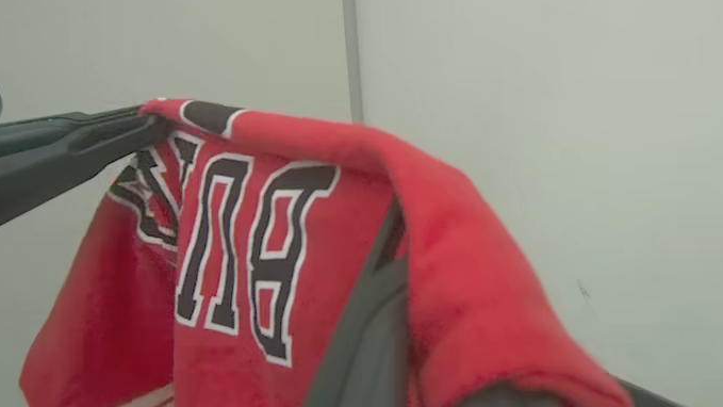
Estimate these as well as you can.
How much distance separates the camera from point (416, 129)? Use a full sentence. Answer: The distance between the lens and point (416, 129) is 0.973 m.
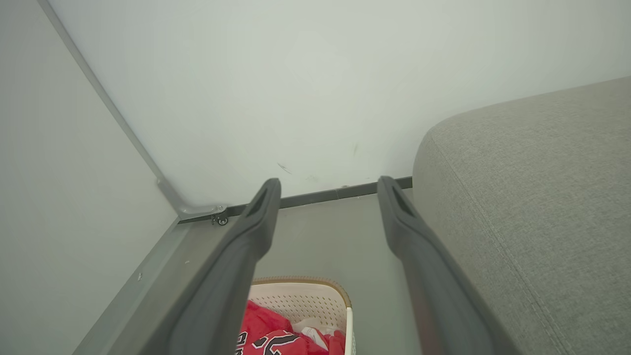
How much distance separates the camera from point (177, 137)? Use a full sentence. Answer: The distance between the lens and point (177, 137) is 0.879 m.
